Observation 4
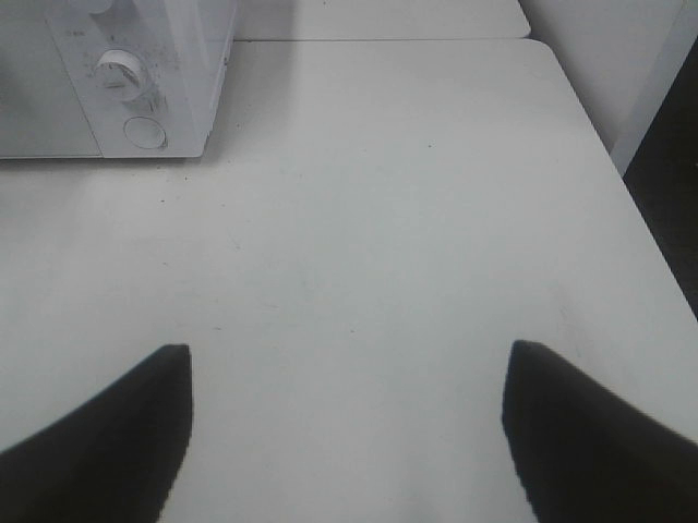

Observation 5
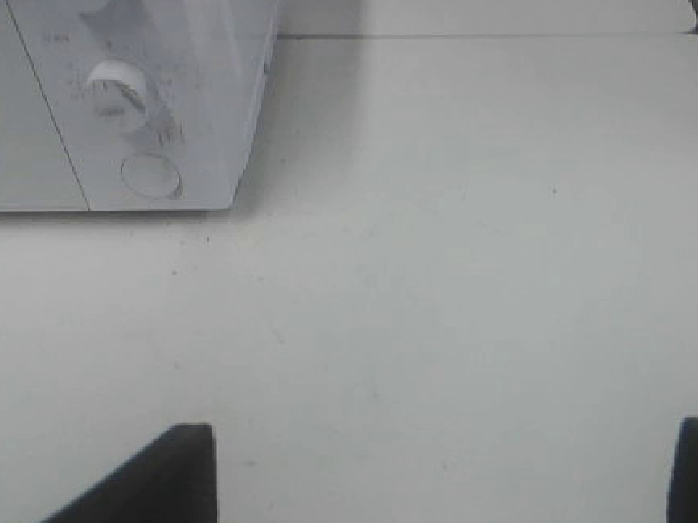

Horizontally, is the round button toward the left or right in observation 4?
left

